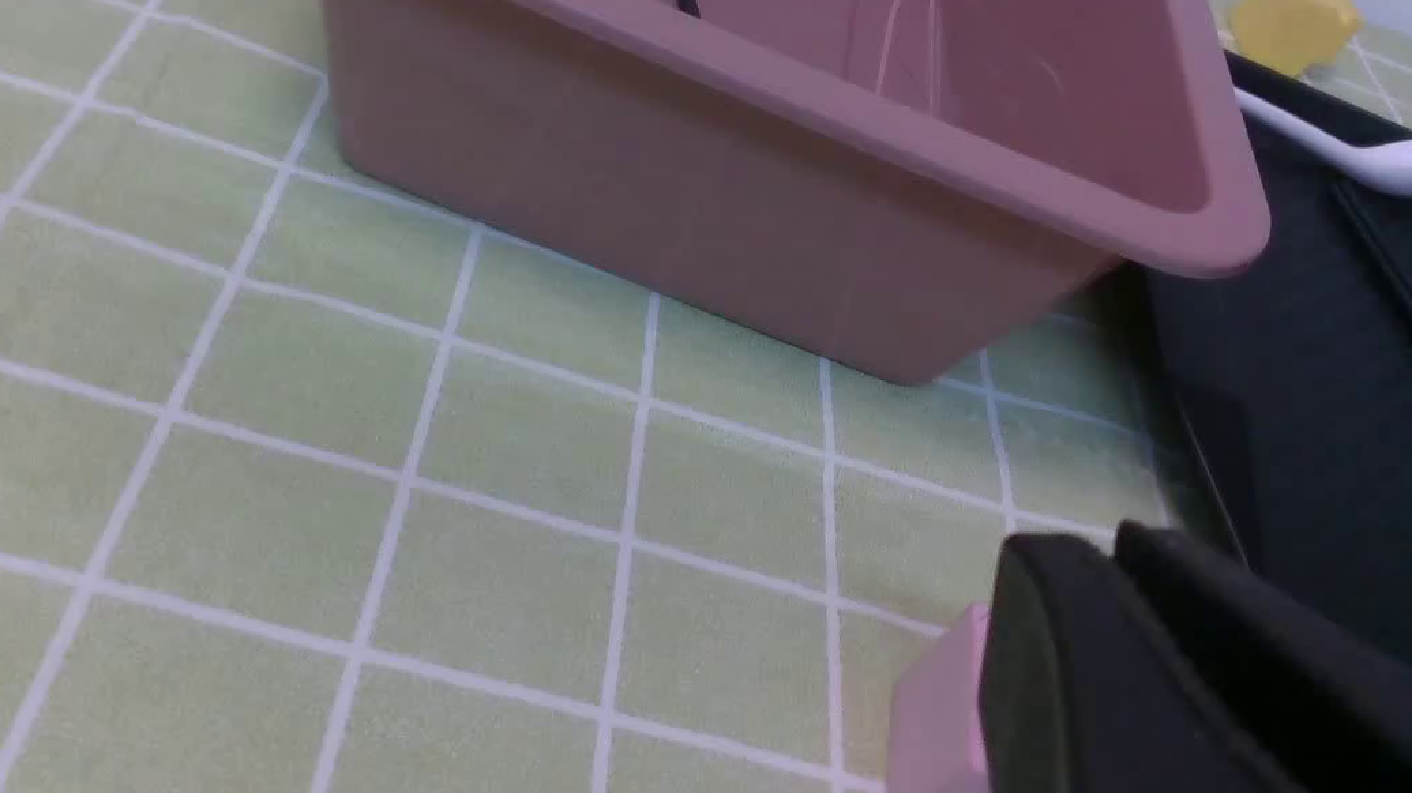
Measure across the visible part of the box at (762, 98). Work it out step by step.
Actual span ≈ 20.6 cm
Opposite edges: (330, 98), (1230, 98)
Span in the image = 1230 - 330 = 900 px
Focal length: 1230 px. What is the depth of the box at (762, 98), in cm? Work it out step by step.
Depth = focal length * actual span / span in the image = 1230 * 20.6 / 900 = 28.2 cm
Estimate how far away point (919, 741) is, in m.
0.232
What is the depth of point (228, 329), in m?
0.257
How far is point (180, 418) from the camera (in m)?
0.239
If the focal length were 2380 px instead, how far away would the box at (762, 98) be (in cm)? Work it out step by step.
Depth = focal length * actual span / span in the image = 2380 * 20.6 / 900 = 54.5 cm
